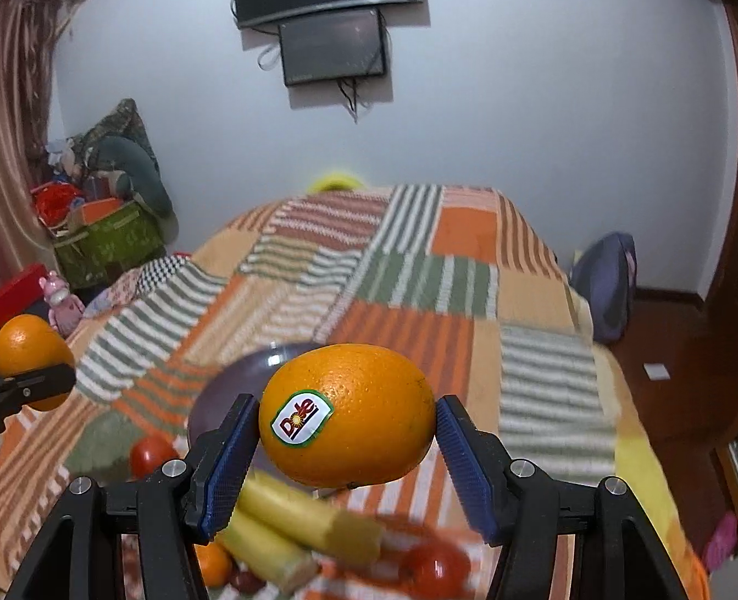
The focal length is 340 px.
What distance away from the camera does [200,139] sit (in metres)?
1.321

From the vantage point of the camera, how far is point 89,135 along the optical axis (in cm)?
112.9

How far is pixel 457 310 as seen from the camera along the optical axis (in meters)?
0.458

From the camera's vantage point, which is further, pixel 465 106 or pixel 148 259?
pixel 148 259

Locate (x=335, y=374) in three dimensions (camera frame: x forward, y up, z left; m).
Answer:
(0.096, -0.022, 0.010)

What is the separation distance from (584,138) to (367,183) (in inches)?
38.58

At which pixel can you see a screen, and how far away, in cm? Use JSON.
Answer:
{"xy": [333, 53], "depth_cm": 102.1}

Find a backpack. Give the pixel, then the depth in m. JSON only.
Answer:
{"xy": [605, 290], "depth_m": 1.140}

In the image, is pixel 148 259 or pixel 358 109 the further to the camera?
pixel 148 259

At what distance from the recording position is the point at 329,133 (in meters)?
1.276

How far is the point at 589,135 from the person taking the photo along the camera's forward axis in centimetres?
109.2

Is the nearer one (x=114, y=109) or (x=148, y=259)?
(x=114, y=109)

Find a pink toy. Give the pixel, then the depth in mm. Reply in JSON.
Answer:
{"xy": [61, 298], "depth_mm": 710}

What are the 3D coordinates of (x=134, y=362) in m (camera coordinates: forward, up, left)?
(0.383, -0.084, 0.323)

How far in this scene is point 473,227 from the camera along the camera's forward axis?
0.603 meters

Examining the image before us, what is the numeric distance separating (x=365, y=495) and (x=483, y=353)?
0.208 m

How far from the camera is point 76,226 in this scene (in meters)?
1.081

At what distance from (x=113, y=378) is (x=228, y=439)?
42.4 centimetres

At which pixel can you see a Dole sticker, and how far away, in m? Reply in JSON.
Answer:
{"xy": [301, 418], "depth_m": 0.089}

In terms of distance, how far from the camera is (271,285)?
0.514 m

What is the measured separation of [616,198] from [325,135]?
1.338 m
